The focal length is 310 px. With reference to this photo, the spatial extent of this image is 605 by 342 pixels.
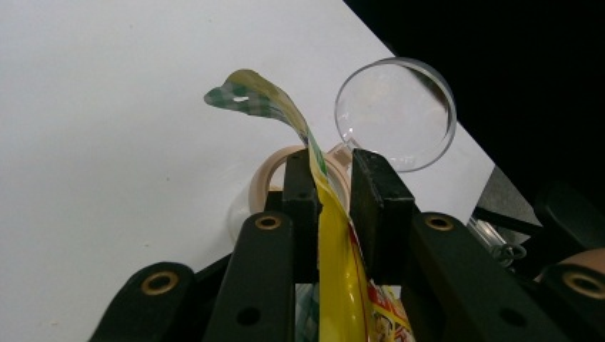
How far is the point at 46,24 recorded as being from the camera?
278 mm

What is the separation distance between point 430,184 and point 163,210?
12.64 inches

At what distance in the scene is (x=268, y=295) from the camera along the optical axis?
5.3 centimetres

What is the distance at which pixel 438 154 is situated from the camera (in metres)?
0.20

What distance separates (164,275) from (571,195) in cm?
51.8

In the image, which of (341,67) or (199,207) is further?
(341,67)

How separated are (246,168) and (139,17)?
195 mm

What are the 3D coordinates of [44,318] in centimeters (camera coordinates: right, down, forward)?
(-17.3, 10.0, 20.7)

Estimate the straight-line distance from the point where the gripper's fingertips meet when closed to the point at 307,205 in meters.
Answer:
0.04

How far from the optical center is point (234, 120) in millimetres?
322

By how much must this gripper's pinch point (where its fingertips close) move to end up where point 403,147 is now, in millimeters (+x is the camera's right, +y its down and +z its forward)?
(60, -23, 102)

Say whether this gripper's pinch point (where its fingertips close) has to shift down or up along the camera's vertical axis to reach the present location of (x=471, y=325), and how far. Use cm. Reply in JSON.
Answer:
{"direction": "down", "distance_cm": 1.8}

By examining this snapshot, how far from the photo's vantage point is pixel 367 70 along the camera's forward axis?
195 millimetres

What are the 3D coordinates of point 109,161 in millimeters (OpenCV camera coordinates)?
(-162, -7, 258)

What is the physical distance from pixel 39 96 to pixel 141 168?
0.330ft

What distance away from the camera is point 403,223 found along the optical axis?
7.8cm

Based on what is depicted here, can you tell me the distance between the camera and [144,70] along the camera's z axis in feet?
0.99

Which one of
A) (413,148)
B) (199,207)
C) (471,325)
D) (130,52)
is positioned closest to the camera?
(471,325)

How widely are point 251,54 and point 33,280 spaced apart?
289mm

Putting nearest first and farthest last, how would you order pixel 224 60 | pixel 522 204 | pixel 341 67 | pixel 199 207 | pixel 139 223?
pixel 139 223
pixel 199 207
pixel 224 60
pixel 341 67
pixel 522 204

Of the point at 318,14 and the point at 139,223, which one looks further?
the point at 318,14

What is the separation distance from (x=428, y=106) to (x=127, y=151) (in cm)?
24.4

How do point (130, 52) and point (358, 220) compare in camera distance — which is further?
point (130, 52)

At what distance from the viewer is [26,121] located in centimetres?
24.4

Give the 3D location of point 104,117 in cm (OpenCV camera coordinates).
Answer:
(-17.3, -4.7, 27.0)

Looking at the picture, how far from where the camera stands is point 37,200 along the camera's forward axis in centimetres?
22.9

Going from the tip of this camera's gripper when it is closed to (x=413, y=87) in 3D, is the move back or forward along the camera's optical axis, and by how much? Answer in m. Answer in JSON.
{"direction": "forward", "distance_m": 0.080}
